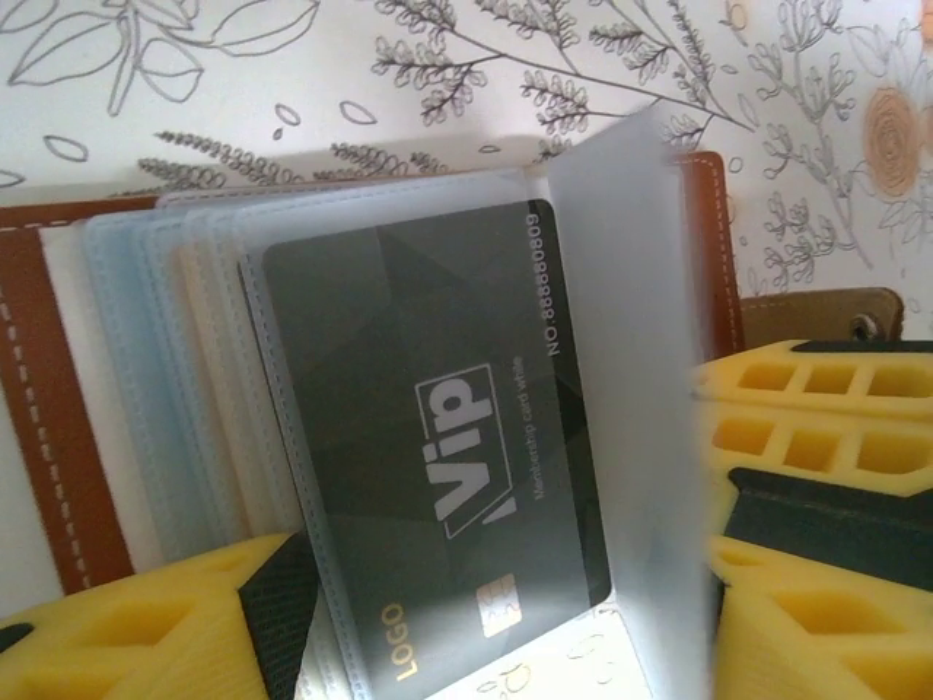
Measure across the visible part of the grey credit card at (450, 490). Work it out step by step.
Real size ≈ 8.5 cm
Edge pixels: (405, 221), (481, 667)
Size in the image = √((481 − 405)² + (667 − 221)²) = 452 px
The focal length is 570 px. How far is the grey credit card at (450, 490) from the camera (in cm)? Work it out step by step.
Depth = focal length × real size / size in the image = 570 × 8.5 / 452 = 10.7 cm
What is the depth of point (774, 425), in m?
0.109
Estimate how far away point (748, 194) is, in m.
0.165
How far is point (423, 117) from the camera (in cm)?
11.4
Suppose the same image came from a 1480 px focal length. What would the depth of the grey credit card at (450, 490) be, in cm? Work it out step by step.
Depth = focal length × real size / size in the image = 1480 × 8.5 / 452 = 27.8 cm
